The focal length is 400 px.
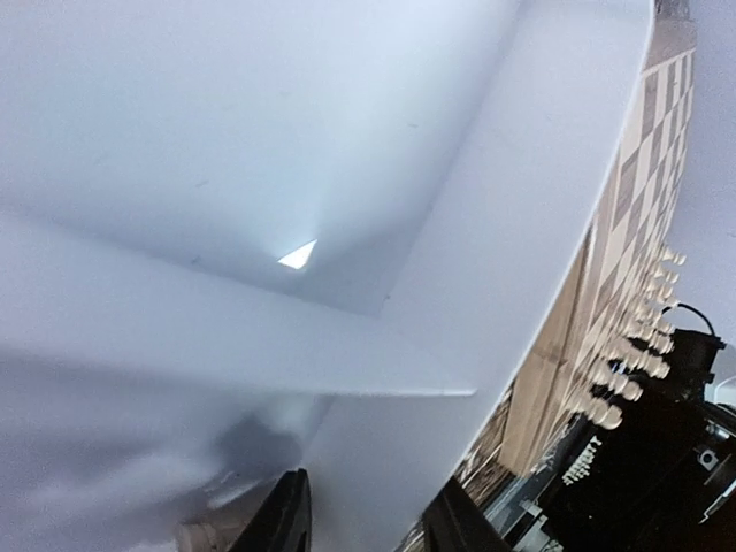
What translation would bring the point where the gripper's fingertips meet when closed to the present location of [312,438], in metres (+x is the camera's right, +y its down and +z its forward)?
(-0.014, -0.012, 0.003)

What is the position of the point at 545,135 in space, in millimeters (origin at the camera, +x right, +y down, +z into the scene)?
(39, -30, 72)

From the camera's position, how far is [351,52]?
0.06 metres

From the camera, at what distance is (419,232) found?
3.53 inches

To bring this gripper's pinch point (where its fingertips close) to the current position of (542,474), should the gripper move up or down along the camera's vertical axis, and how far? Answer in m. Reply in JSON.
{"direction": "down", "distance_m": 0.251}

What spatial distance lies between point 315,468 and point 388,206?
6.7 cm

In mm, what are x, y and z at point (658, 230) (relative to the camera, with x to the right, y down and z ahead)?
(236, -37, 248)

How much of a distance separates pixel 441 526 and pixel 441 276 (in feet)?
0.18

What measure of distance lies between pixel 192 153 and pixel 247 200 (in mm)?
13

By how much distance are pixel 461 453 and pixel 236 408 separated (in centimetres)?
4.7

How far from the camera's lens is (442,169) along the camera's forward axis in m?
0.09

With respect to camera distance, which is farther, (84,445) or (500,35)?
(500,35)

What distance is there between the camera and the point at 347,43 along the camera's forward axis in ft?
0.20

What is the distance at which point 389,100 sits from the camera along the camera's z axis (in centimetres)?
7.2

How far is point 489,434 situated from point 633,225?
14.3 centimetres

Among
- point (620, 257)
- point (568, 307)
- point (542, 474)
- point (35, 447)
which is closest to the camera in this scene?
point (35, 447)

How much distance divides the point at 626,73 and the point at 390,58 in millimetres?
50

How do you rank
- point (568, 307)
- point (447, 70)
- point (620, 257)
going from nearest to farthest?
point (447, 70) → point (568, 307) → point (620, 257)

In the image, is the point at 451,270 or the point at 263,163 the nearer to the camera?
the point at 263,163

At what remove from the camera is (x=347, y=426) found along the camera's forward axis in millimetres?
91

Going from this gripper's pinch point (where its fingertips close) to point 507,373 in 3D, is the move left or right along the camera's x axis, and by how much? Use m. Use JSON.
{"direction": "right", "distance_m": 0.026}

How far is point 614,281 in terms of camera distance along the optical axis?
17.6 centimetres

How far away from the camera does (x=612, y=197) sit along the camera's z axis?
0.399 ft

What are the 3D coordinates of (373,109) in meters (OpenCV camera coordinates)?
(0.003, -0.032, 0.071)

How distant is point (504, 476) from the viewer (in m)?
0.32

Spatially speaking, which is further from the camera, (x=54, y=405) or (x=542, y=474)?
(x=542, y=474)

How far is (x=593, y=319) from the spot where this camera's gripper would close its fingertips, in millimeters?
143
